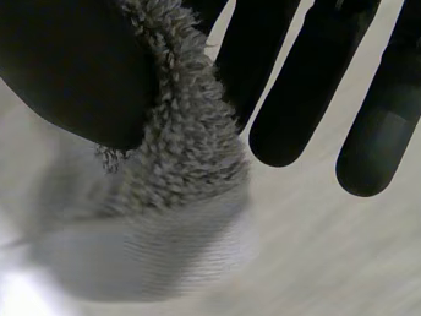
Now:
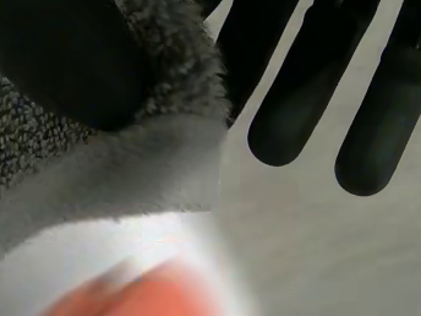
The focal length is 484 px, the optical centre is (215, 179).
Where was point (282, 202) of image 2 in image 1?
out of view
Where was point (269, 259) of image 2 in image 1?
out of view
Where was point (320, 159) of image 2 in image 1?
out of view
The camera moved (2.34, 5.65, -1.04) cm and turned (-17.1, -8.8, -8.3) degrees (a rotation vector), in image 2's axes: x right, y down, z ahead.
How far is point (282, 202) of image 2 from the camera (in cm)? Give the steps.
Same point in image 1: out of view, so can't triangulate
Estimated depth: about 62.4 cm
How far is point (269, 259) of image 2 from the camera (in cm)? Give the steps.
Same point in image 1: out of view, so can't triangulate
Estimated depth: about 65.1 cm
